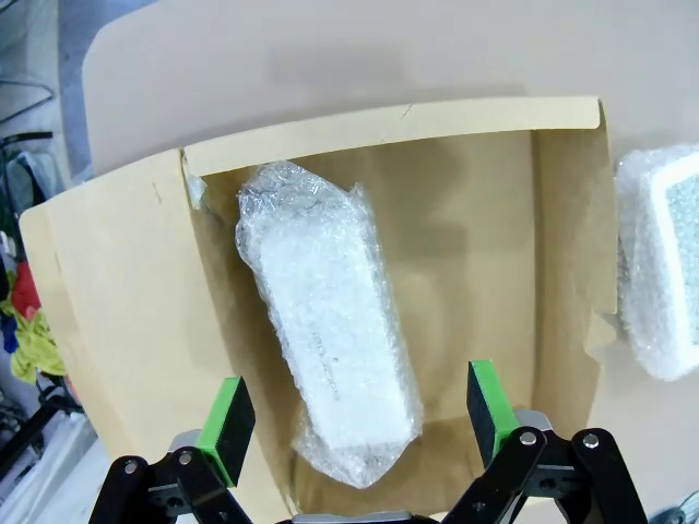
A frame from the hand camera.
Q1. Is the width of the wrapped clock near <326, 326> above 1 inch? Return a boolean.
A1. true

